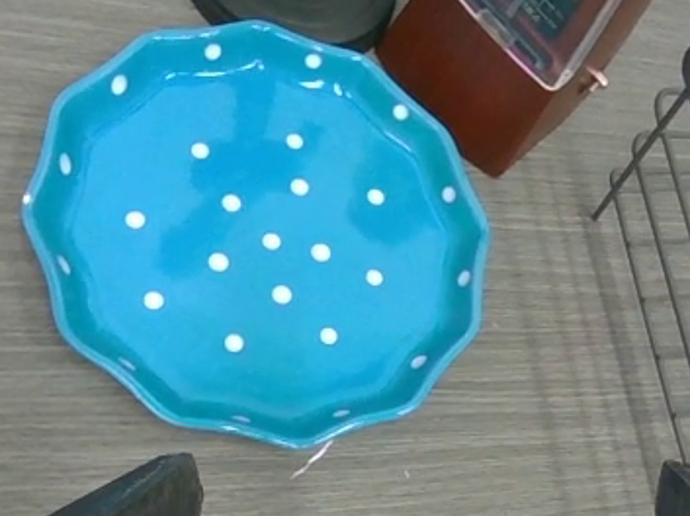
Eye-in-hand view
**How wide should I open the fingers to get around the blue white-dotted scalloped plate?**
Close to 7.6 inches.

